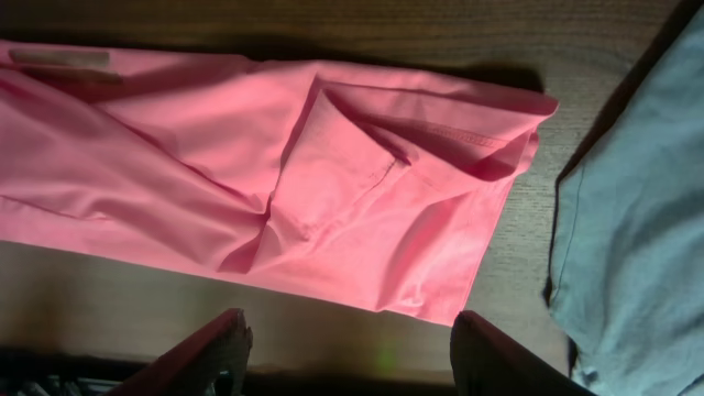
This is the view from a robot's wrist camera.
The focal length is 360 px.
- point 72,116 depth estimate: 209 millimeters
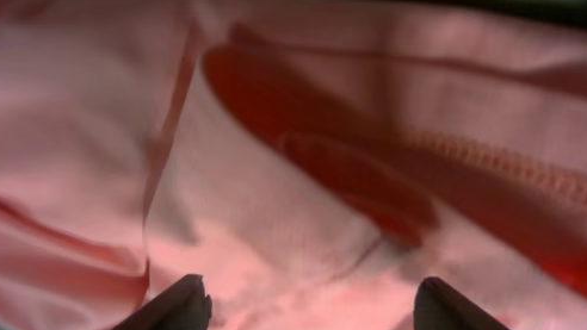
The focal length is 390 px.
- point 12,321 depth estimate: 160 millimeters
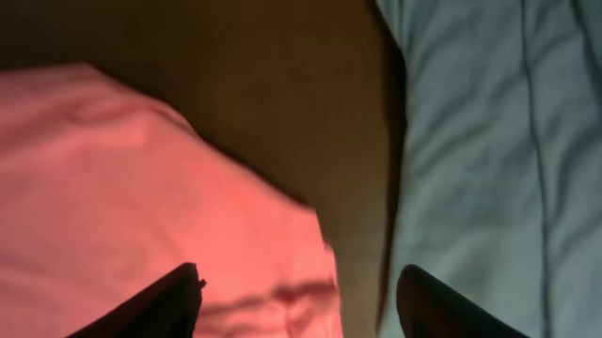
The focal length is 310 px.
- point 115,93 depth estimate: 233 millimeters
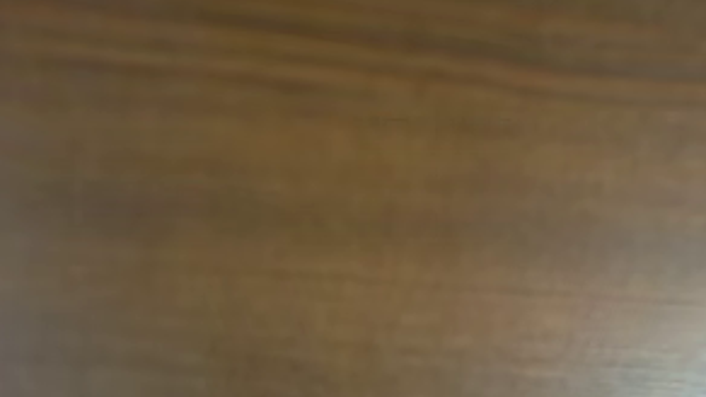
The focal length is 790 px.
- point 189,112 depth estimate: 293 millimeters
